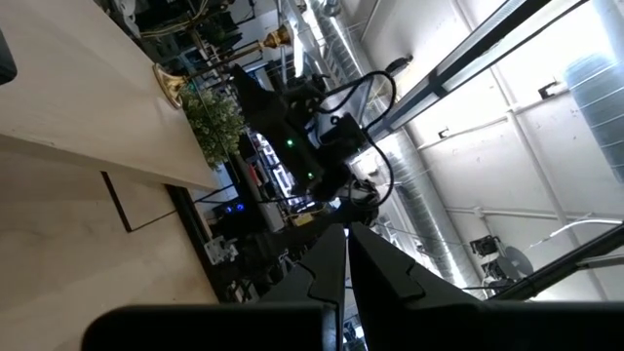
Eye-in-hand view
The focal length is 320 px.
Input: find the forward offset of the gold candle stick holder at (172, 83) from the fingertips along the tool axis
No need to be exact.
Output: Close to 35 cm.
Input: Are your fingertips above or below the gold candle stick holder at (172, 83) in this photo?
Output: The fingertips appear below the gold candle stick holder at (172, 83) in the photo.
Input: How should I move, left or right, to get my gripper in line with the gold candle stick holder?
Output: Left, I think.
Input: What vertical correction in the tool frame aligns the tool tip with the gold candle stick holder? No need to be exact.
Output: 3 cm up relative to the gripper axis.
